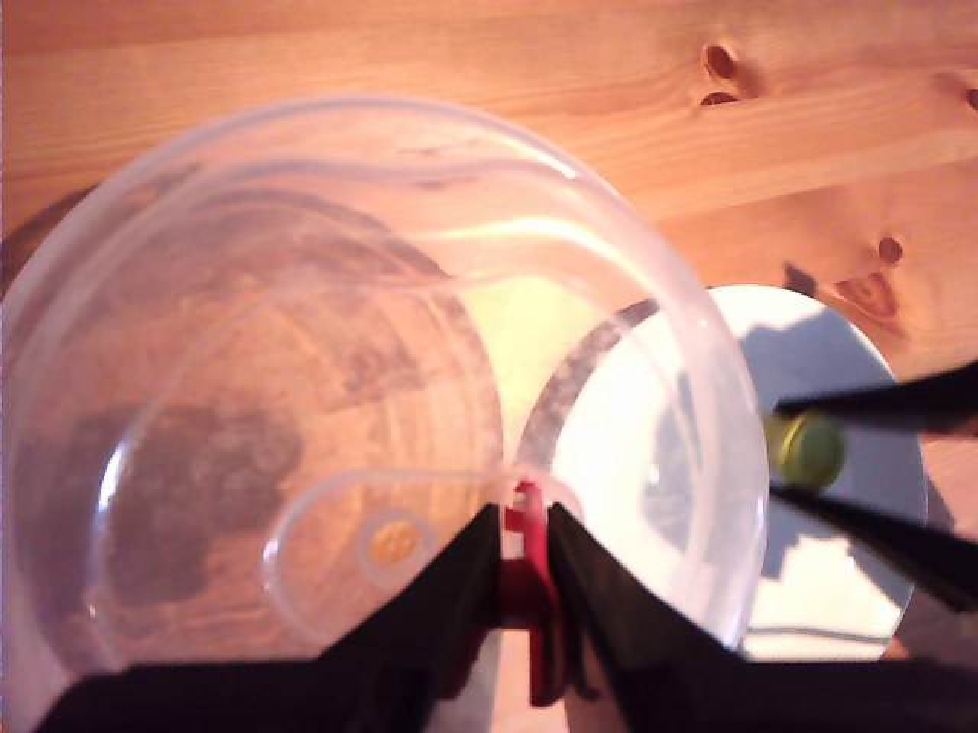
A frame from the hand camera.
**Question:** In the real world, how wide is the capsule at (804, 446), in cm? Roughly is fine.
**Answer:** Approx. 3cm

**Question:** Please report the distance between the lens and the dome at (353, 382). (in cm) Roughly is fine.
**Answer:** Approx. 26cm

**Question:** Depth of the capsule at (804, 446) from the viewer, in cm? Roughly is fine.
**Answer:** Approx. 26cm

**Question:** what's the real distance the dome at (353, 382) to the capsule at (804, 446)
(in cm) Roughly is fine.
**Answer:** Approx. 17cm

